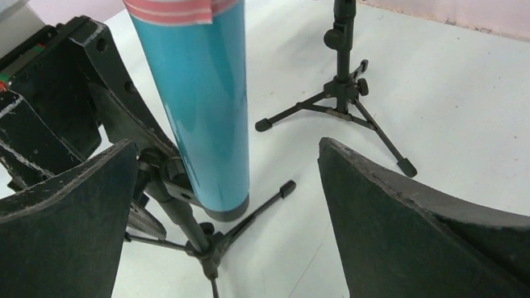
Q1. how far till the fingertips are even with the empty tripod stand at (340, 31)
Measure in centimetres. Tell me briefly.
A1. Around 19.5 cm forward.

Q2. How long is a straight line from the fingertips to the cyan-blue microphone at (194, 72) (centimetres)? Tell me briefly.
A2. 4.8 cm.

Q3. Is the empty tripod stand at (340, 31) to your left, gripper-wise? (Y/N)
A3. N

